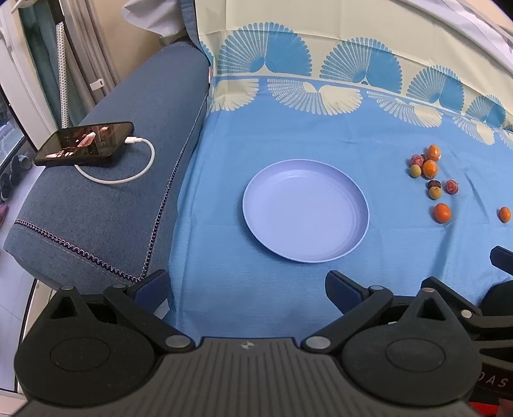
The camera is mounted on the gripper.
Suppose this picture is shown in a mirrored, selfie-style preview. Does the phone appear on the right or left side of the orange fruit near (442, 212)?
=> Right.
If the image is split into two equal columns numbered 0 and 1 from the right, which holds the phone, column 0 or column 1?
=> Column 1.
